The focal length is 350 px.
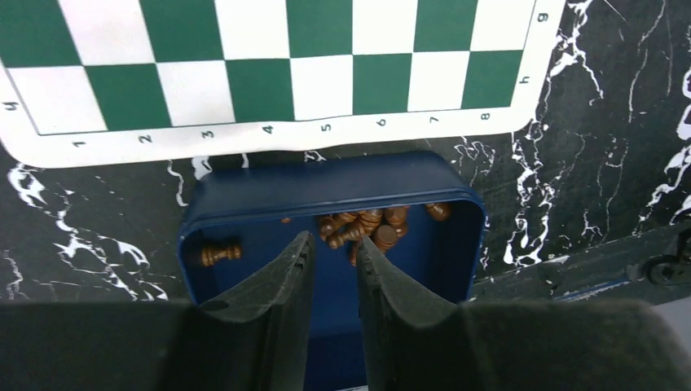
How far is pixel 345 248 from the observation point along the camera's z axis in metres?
0.28

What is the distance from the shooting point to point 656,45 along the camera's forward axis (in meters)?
0.24

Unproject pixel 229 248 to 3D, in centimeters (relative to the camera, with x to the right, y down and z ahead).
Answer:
(-7.8, 3.5, 25.2)

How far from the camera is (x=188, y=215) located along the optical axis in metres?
0.20

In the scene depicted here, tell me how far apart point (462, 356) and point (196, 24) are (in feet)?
0.67

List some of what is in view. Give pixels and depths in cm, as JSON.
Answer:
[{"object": "board", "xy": [261, 81], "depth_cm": 20.6}, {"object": "blue tray", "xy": [326, 183], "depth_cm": 21.4}]

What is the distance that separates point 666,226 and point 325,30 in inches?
14.93

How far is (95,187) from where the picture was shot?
8.84 inches

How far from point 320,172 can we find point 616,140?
0.777ft

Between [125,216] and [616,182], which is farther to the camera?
[616,182]

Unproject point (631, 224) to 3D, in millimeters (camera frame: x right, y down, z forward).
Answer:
(277, 24, 330)

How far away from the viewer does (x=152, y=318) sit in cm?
3.3

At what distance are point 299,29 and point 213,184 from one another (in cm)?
10.4

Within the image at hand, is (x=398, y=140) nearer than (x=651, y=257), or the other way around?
(x=398, y=140)

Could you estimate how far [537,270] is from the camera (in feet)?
1.13

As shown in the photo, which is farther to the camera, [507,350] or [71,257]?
[71,257]

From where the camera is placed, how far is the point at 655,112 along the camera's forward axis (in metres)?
0.27

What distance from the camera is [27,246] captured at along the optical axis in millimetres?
238
